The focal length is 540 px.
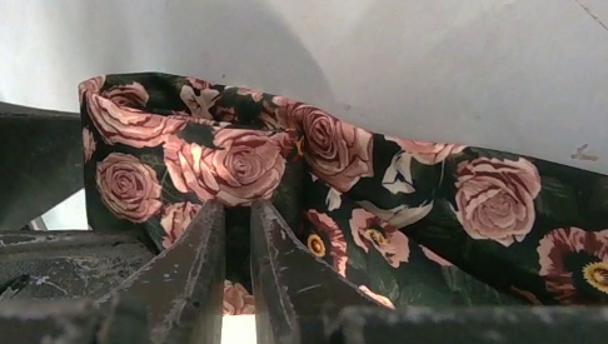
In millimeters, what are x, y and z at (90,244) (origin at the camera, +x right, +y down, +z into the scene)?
(-59, 20, 143)

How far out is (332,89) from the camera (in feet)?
0.480

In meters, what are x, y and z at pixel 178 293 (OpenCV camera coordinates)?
(-0.020, 0.019, 0.085)

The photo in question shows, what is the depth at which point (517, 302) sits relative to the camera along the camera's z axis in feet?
0.392

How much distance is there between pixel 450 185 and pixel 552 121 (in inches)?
0.98

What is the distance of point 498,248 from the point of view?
0.121m

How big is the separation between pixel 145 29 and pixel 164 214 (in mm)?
82

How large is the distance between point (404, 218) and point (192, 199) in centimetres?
5.6

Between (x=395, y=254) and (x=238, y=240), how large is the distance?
0.140 ft

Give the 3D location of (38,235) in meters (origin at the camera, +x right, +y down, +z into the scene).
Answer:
(-0.071, 0.017, 0.138)

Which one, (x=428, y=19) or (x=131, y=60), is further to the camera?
(x=131, y=60)

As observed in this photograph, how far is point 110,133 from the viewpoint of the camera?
5.84 inches

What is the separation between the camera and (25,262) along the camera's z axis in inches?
5.25

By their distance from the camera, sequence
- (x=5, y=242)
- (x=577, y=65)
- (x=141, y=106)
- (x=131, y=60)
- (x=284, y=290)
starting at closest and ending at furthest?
(x=284, y=290) < (x=577, y=65) < (x=5, y=242) < (x=141, y=106) < (x=131, y=60)

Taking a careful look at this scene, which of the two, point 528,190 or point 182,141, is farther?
point 182,141

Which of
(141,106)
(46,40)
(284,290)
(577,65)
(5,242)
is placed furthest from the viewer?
(46,40)

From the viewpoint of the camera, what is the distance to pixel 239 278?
0.500 feet

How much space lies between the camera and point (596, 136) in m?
0.109

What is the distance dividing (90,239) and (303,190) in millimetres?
61

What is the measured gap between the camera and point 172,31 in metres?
0.184

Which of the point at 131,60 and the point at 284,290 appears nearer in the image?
the point at 284,290

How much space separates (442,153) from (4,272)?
0.367 feet

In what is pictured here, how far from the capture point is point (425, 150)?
0.126 metres
